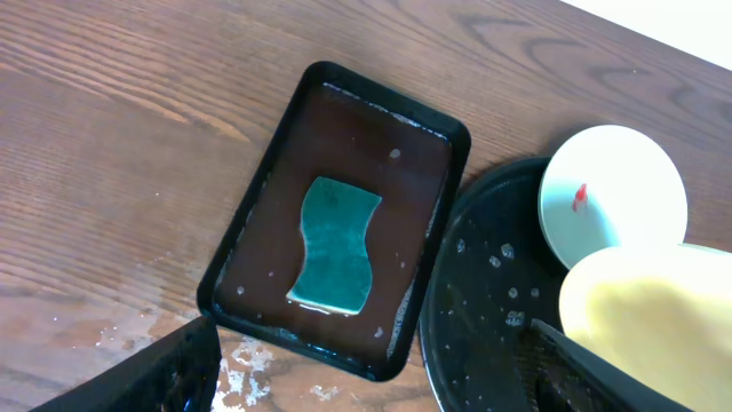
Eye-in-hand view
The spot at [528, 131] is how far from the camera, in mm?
460 millimeters

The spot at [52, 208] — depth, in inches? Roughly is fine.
13 inches

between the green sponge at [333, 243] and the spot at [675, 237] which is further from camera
the spot at [675, 237]

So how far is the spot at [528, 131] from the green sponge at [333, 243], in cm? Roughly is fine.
29 centimeters

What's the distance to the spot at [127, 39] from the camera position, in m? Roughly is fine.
0.37 meters

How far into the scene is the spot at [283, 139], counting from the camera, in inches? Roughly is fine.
15 inches

